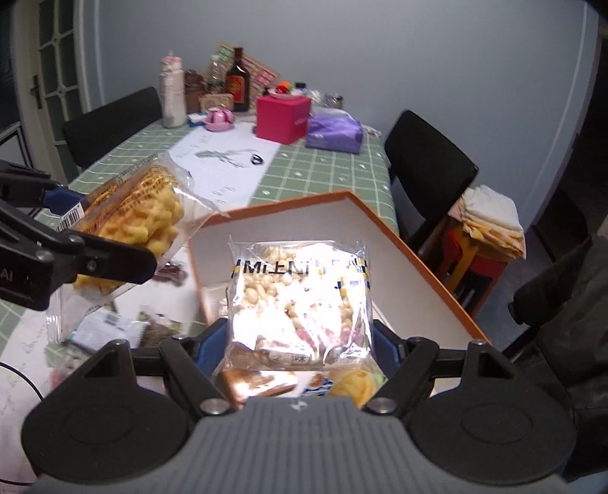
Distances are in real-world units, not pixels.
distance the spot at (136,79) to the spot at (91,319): 45 in
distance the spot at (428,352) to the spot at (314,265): 3 in
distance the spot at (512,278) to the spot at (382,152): 56 in
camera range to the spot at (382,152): 30 in
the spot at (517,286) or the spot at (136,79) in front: The spot at (136,79)
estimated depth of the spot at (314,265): 6 in
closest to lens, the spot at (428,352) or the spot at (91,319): The spot at (428,352)
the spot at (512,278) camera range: 58 in
